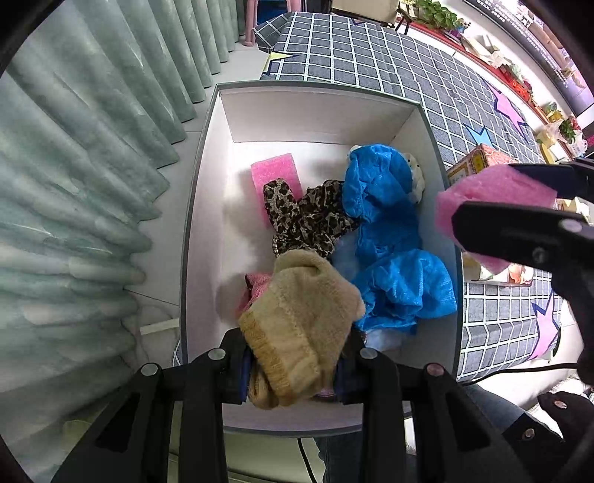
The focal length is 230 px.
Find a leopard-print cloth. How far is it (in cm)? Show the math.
Location: (308, 219)
Opposite edges: (268, 217), (353, 219)
Span in the image = sqrt((353 - 268)**2 + (219 - 217)**2) = 85 px
True span ~ 7.2 cm
Depth = focal length * true span / span in the image = 230 * 7.2 / 85 = 19.5 cm
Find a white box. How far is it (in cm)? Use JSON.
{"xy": [201, 208], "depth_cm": 15.9}
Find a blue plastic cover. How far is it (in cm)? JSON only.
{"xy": [390, 238], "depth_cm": 18.9}
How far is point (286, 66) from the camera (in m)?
0.282
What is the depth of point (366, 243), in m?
0.185
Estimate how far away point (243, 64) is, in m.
0.949
